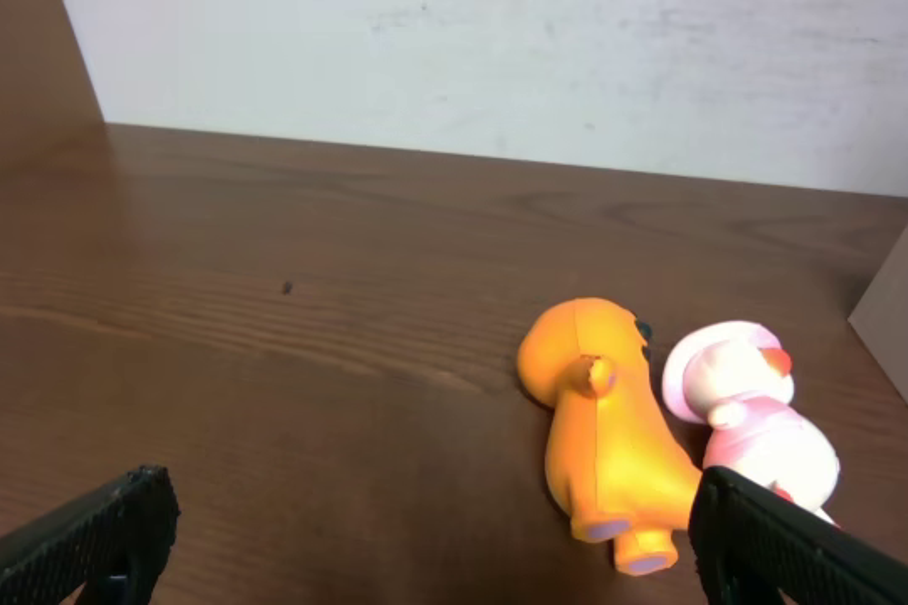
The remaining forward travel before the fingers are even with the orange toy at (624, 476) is 9.8 centimeters.
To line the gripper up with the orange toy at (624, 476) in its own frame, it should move 8.2 centimeters right and 8.9 centimeters down.
